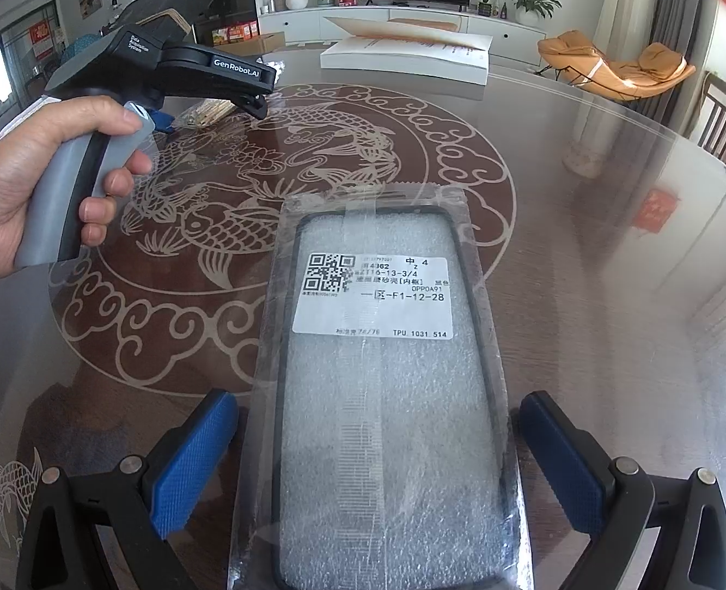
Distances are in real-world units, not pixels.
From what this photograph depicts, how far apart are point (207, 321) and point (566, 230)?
19.5 centimetres

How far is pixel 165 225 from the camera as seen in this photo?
180 mm

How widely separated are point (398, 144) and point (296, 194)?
0.09m

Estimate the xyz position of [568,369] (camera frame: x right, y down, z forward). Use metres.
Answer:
(0.085, 0.031, 0.118)

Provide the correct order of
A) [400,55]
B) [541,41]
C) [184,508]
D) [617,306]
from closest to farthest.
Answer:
[184,508] < [617,306] < [400,55] < [541,41]

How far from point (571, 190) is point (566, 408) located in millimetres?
157

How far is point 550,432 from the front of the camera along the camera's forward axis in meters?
0.08

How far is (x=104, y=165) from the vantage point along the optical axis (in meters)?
0.14

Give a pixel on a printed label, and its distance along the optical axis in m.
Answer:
[373,295], 0.127 m

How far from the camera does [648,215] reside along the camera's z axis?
0.18 metres

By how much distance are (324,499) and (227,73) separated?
0.697 feet

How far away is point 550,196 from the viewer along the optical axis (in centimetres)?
18.5

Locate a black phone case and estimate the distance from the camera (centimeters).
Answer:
(387, 401), 10.2 centimeters

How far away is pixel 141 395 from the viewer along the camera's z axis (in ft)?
0.38

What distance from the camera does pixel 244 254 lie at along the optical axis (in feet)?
0.53

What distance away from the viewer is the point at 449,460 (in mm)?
89

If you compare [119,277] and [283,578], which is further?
[119,277]

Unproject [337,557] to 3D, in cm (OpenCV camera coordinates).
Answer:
(-0.8, 7.2, 7.1)

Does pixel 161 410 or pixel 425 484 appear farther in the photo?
pixel 161 410
